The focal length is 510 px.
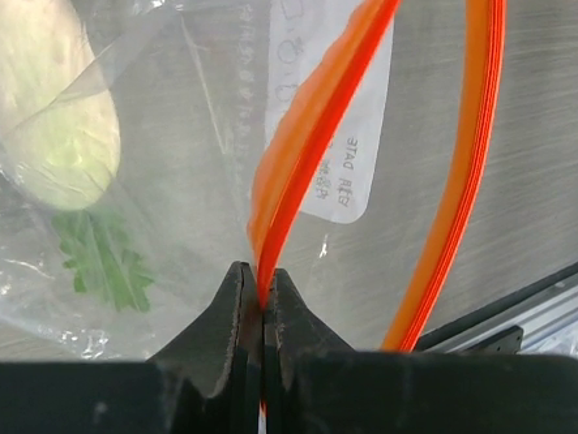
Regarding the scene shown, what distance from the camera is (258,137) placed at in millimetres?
339

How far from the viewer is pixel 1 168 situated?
0.265 m

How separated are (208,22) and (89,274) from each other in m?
0.170

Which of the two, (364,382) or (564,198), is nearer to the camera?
(364,382)

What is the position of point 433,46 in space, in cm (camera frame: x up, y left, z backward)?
(13.9, -11.8, -41.8)

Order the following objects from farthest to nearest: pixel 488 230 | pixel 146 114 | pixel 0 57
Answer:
pixel 488 230, pixel 146 114, pixel 0 57

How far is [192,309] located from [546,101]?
0.419 meters

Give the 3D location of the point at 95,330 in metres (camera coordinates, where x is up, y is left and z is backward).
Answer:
(-0.074, 0.126, -0.329)

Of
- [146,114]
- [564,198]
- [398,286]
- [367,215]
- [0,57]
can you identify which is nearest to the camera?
[0,57]

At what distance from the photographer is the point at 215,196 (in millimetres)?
349

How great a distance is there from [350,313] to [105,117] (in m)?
0.287

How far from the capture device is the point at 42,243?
294 mm

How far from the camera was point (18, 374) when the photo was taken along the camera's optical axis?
0.109 feet

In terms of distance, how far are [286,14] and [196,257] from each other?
0.559ft

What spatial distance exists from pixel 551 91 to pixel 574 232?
225 millimetres

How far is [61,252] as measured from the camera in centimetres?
30.1

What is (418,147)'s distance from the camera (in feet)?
1.473

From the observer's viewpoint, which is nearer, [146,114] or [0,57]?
[0,57]

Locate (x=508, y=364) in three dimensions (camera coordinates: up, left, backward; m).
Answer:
(-0.010, -0.015, -0.035)

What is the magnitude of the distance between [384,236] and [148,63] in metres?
0.261

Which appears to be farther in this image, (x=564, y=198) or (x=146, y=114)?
(x=564, y=198)

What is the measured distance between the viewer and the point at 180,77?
30.8cm

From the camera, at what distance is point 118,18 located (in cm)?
27.7
